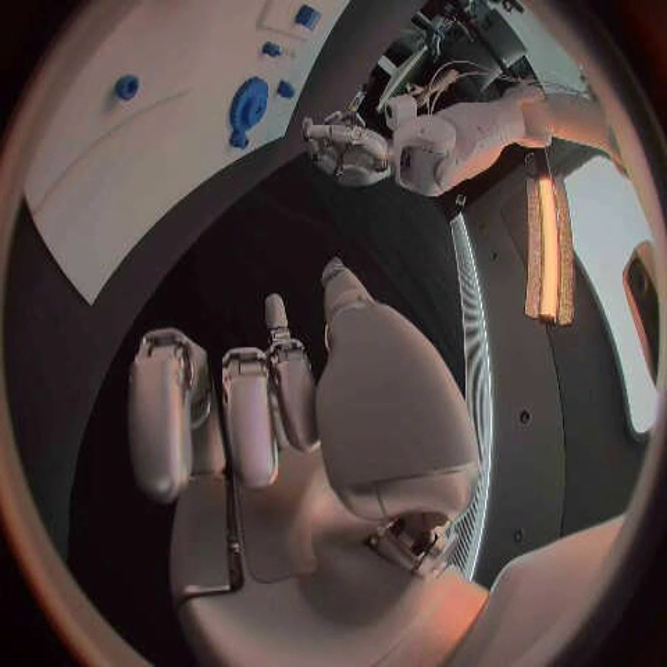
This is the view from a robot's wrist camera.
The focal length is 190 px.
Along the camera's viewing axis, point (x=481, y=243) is 161.9 cm out.
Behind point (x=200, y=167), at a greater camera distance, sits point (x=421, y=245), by 121.3 cm.
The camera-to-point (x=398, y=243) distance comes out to 115.5 cm.
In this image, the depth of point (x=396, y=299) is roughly 97.1 cm.
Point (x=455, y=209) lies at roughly 221.0 cm from the camera.
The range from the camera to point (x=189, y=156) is 13.9 cm.
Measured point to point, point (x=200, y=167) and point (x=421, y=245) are 158.7 cm apart.
